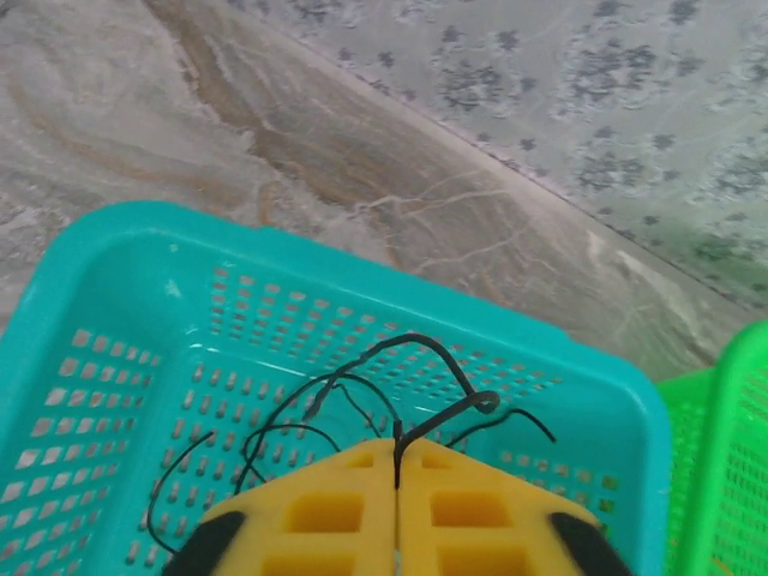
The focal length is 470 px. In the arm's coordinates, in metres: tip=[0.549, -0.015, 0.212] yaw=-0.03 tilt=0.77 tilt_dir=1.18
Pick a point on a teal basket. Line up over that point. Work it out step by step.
Teal basket: pixel (166, 323)
Going straight down, the gripper lands at: (292, 432)
Offset right in the picture ≈ -0.066 m
Offset up in the picture ≈ 0.052 m
Picture right, in the arm's axes = (cos(yaw), sin(yaw)) = (cos(-0.03), sin(-0.03)) = (1.000, -0.030)
Picture up, in the arm's axes = (-sin(yaw), cos(yaw)) = (0.030, 1.000)
Move = offset right * picture right + offset up * picture up = -0.066 * (1.000, -0.030) + 0.052 * (0.030, 1.000) = (-0.064, 0.054) m
Goal = tip + move = (0.549, -0.015) + (-0.064, 0.054) = (0.485, 0.039) m
Distance to move = sqrt((-0.064)^2 + 0.054^2) = 0.084 m
Lined up before moving (within 0.02 m)? 0.084 >= 0.02, so no
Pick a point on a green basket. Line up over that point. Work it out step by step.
Green basket: pixel (718, 405)
Going straight down, the gripper lands at: (292, 432)
Offset right in the picture ≈ 0.206 m
Offset up in the picture ≈ 0.014 m
Picture right, in the arm's axes = (cos(yaw), sin(yaw)) = (cos(-0.03), sin(-0.03)) = (1.000, -0.030)
Picture up, in the arm's axes = (-sin(yaw), cos(yaw)) = (0.030, 1.000)
Move = offset right * picture right + offset up * picture up = 0.206 * (1.000, -0.030) + 0.014 * (0.030, 1.000) = (0.206, 0.008) m
Goal = tip + move = (0.549, -0.015) + (0.206, 0.008) = (0.755, -0.007) m
Distance to move = sqrt(0.206^2 + 0.008^2) = 0.206 m
Lined up before moving (within 0.02 m)? 0.206 >= 0.02, so no
